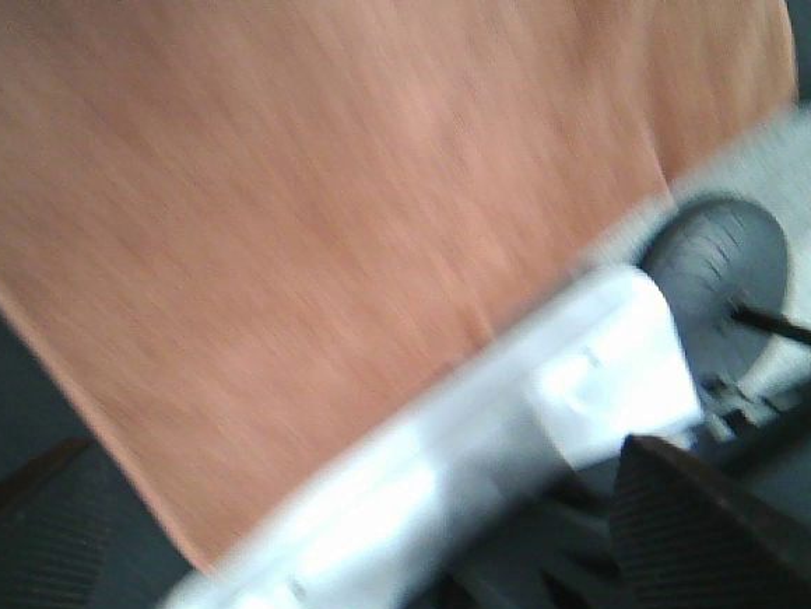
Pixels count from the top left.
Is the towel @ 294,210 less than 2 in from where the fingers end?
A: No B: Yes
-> A
